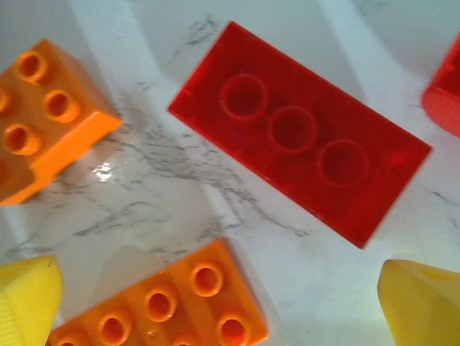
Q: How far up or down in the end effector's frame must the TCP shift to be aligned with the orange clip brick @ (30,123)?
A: 3.8 centimeters up.
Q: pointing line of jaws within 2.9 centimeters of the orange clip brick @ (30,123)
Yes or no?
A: No.
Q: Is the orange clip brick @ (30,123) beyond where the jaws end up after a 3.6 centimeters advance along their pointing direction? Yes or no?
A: No.
